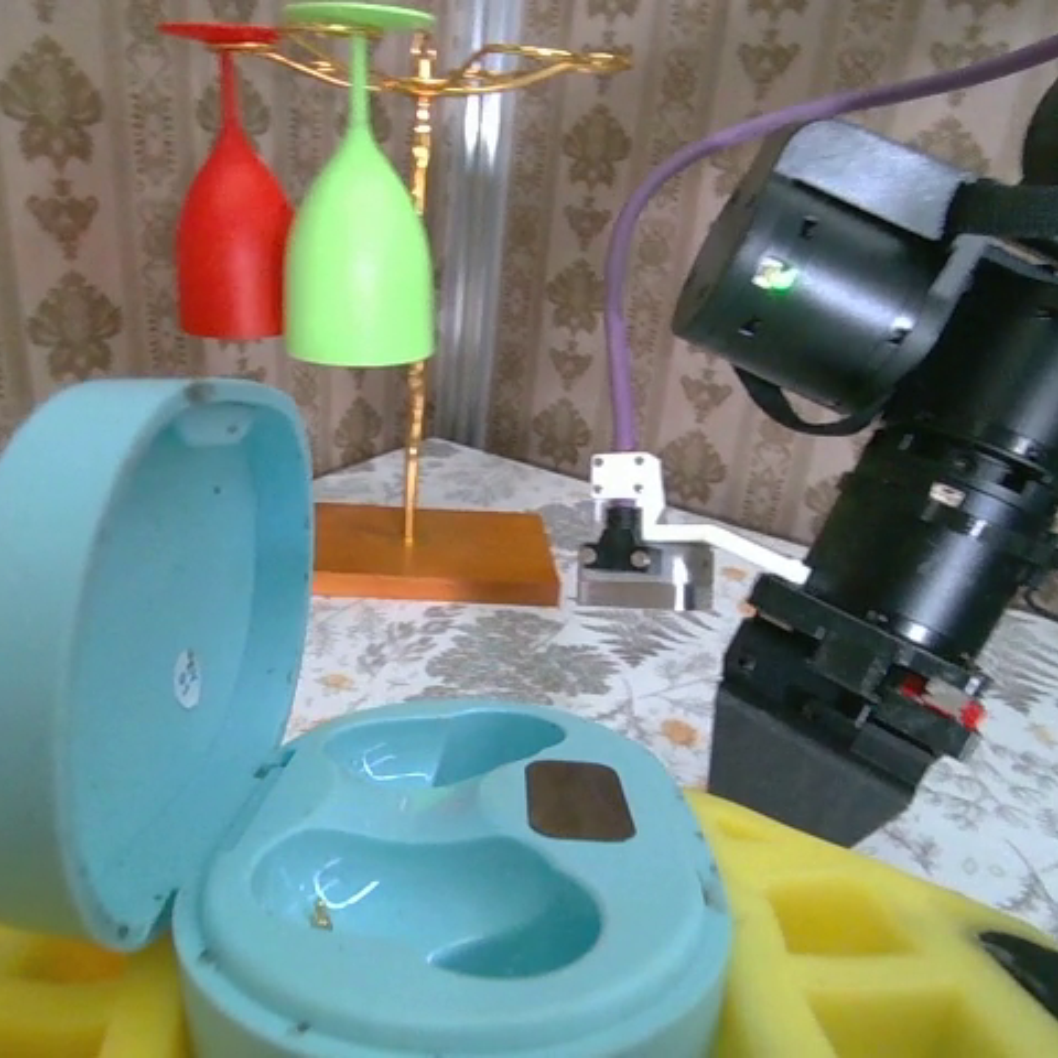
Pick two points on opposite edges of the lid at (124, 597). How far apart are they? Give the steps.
Real size ≈ 3.5 cm
Opposite edges: (84, 938), (151, 380)
Apparent size = √((151 − 84)² + (938 − 380)²) = 562 px
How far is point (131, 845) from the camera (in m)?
0.06
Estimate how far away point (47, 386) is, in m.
0.57
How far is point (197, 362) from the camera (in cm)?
65.9
